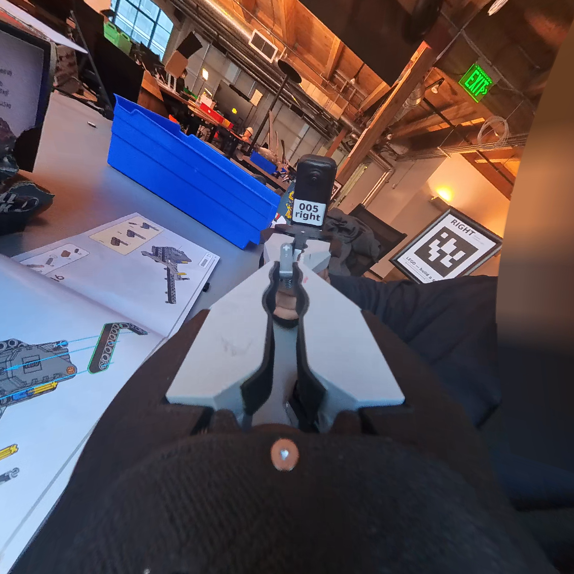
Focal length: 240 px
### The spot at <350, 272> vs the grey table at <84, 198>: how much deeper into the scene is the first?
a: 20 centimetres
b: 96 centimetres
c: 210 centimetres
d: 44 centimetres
b: 96 centimetres

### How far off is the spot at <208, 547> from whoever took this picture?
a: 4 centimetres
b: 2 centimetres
a: 4 centimetres

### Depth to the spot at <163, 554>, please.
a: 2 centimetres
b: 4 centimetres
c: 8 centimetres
b: 4 centimetres

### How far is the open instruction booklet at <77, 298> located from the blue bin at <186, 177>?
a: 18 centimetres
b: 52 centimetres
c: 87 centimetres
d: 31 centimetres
d: 31 centimetres

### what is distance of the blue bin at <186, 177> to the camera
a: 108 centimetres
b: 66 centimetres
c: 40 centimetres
c: 40 centimetres

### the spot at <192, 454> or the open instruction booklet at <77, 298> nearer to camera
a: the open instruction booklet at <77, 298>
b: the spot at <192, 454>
b: the spot at <192, 454>

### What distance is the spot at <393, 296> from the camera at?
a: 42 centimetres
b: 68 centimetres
a: 42 centimetres

